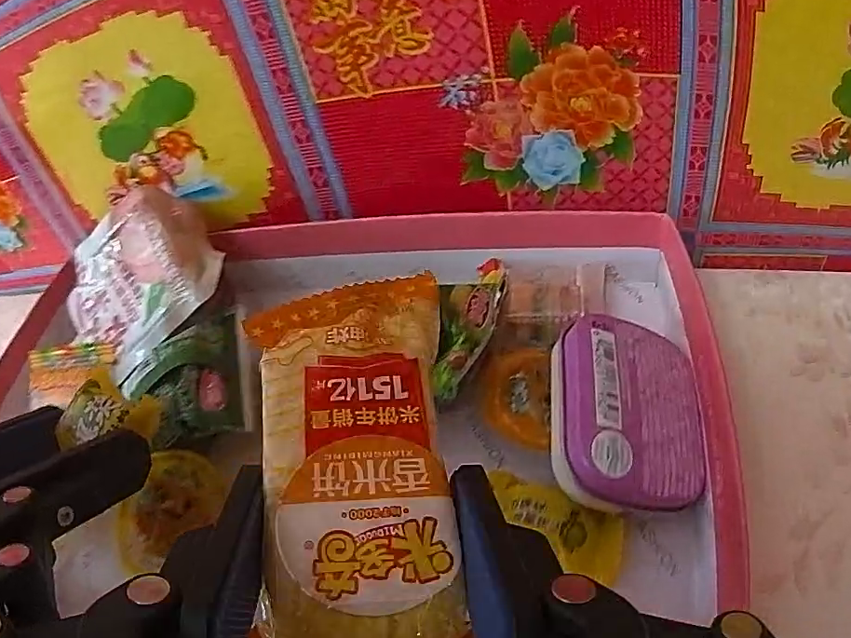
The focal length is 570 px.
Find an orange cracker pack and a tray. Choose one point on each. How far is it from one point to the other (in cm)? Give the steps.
Orange cracker pack: at (361, 522), depth ≈ 10.2 cm
Tray: at (687, 560), depth ≈ 13.5 cm
Offset in the image plane ≈ 9.7 cm
Depth offset = 13.5 − 10.2 = 3.3 cm
Total distance = √(offset in the image plane² + depth offset²) = √(9.7² + 3.3²) = 10.2 cm
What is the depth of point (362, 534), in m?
0.100
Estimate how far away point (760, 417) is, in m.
0.156
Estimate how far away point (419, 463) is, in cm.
11.0
